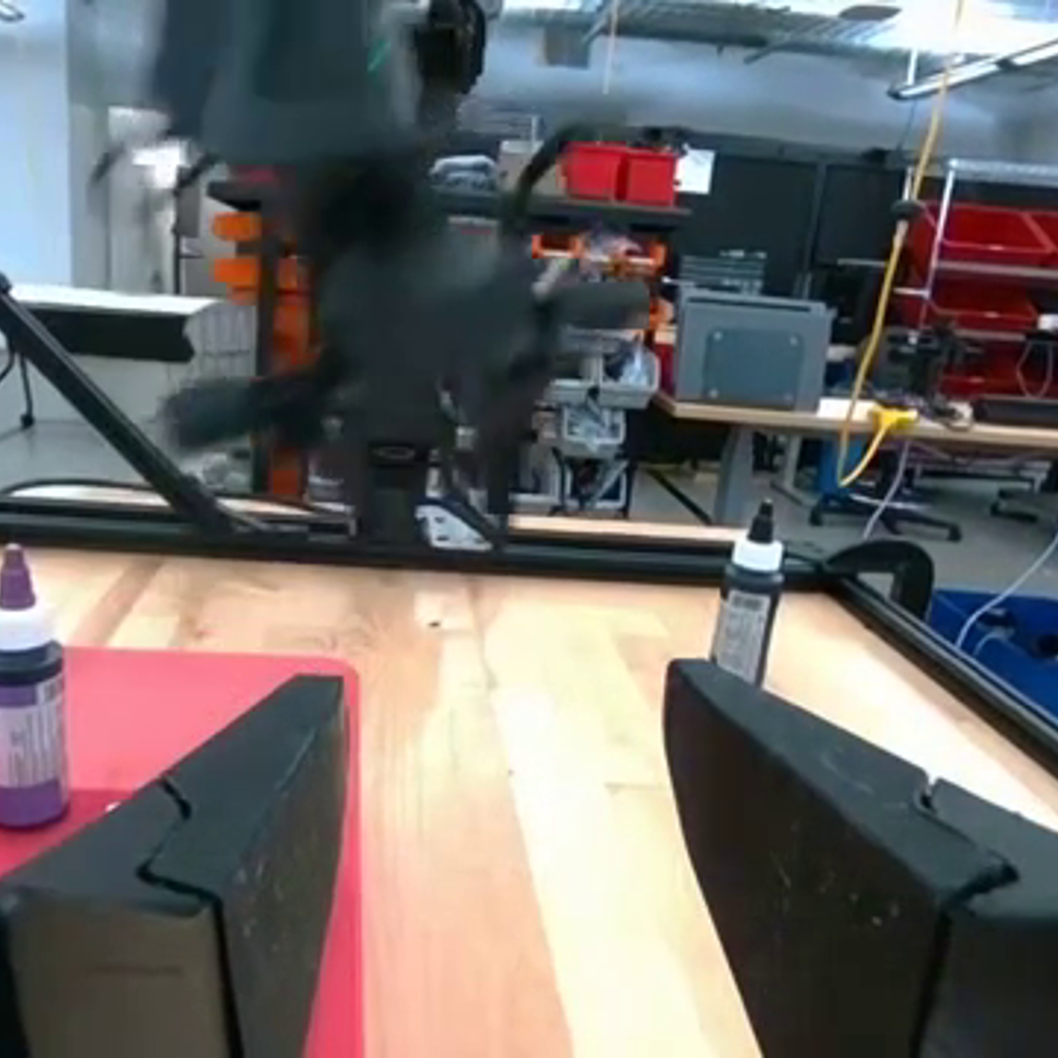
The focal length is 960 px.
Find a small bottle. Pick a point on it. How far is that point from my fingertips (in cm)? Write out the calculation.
Where the fingertips would meet: pixel (504, 693), depth ≈ 10.9 cm
Small bottle: pixel (19, 659), depth ≈ 37.9 cm
Forward = object depth − fingertip depth = 37.9 − 10.9 = 27.0 cm
Right of the fingertips ≈ -16.7 cm
Down from the fingertips ≈ 3.3 cm
Distance = √(forward² + right² + down²) = √(27.0² + (-16.7)² + 3.3²) = 31.9 cm
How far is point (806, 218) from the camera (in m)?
3.51
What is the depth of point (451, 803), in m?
0.45
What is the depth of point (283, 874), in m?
0.07
